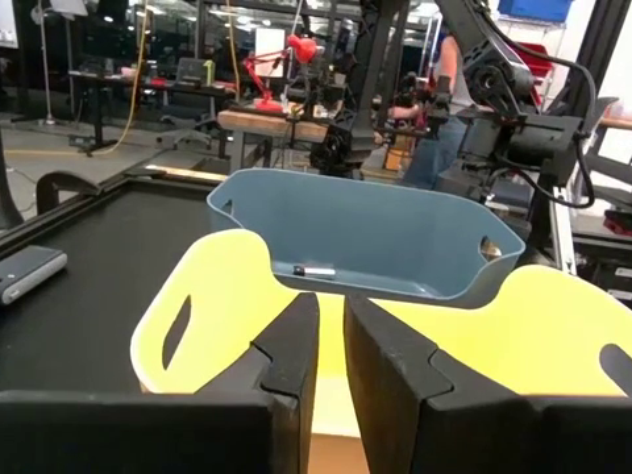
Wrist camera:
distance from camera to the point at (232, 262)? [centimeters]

about 28.1 cm

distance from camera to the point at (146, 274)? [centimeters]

about 47.8 cm

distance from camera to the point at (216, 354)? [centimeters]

about 26.4 cm

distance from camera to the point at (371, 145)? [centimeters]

about 71.0 cm

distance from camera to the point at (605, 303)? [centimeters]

about 28.6 cm

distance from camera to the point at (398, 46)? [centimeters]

about 68.4 cm

